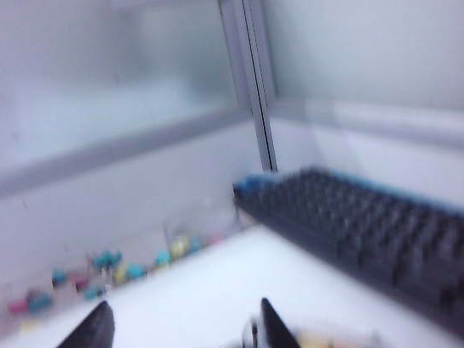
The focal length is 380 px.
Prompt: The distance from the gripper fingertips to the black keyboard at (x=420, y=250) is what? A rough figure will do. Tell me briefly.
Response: Around 0.29 metres to the black keyboard at (x=420, y=250).

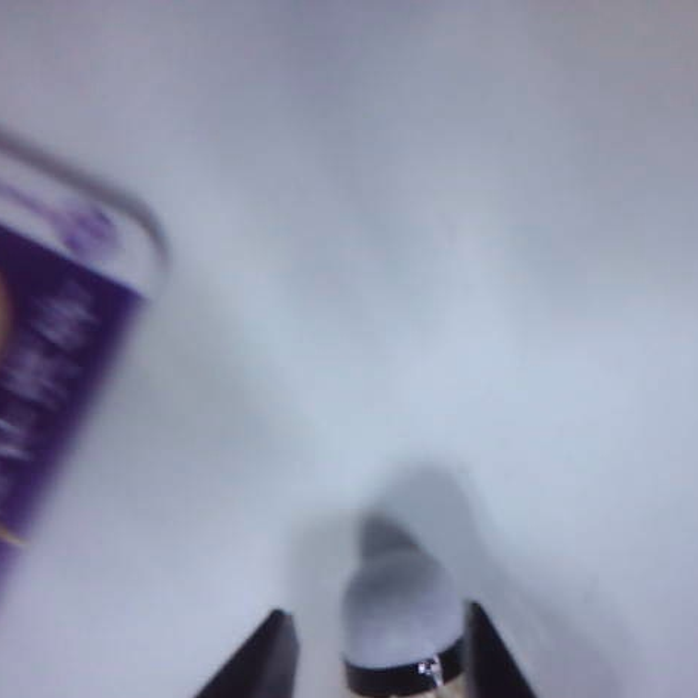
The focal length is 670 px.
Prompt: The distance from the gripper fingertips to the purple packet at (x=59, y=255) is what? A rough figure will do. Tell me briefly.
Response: Around 0.10 metres to the purple packet at (x=59, y=255).

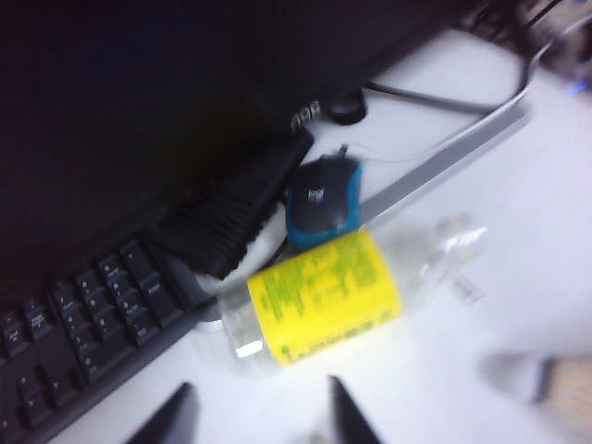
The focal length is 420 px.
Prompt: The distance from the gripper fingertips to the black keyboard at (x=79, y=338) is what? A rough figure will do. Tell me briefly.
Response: Around 0.25 metres to the black keyboard at (x=79, y=338).

